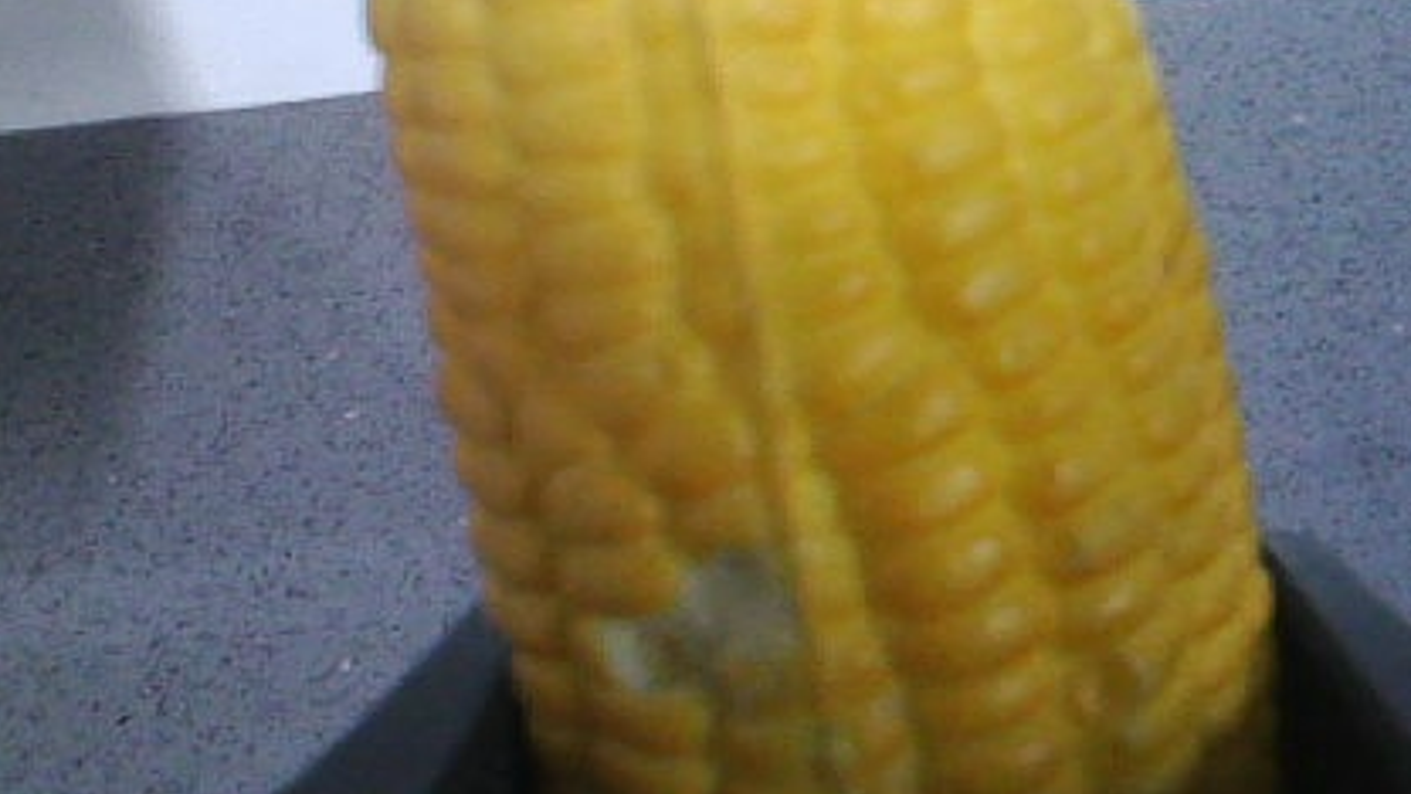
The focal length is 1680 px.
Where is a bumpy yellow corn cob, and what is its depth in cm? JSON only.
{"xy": [812, 344], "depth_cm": 8.7}
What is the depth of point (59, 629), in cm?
48.6
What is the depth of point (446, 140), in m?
0.089
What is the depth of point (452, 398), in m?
0.094
